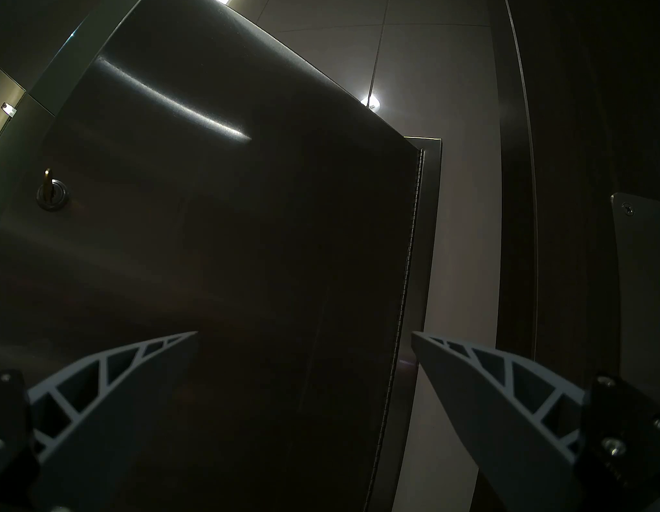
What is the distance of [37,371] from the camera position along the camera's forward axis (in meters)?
0.163

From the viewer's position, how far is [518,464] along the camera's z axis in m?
0.061

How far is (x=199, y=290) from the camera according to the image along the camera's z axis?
23.8cm

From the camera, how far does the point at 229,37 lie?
0.277 metres

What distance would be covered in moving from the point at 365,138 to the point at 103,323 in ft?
1.084

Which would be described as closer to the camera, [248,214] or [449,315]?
[248,214]

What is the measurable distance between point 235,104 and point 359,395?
0.315 meters

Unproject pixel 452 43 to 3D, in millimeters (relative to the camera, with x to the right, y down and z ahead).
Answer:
(224, -378, 521)

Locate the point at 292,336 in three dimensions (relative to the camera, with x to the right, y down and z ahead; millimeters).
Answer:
(-34, 74, 286)

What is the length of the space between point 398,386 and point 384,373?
0.023 meters

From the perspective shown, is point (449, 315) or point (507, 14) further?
point (449, 315)

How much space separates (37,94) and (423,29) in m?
1.191

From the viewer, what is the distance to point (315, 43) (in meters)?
0.591

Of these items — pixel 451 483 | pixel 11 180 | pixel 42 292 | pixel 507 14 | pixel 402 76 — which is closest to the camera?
pixel 42 292

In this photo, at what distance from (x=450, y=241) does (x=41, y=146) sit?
1.390ft

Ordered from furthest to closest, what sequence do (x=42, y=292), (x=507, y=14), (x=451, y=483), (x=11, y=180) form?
1. (x=11, y=180)
2. (x=451, y=483)
3. (x=507, y=14)
4. (x=42, y=292)

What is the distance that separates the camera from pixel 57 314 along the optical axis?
0.577ft

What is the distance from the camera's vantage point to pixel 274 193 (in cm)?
28.8

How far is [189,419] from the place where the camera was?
0.727 ft

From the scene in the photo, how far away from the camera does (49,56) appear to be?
33.46 inches

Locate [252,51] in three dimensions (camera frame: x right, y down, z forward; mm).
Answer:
(-76, -204, 291)

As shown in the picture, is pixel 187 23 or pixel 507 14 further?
pixel 187 23

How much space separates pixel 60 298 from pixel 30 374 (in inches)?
2.13
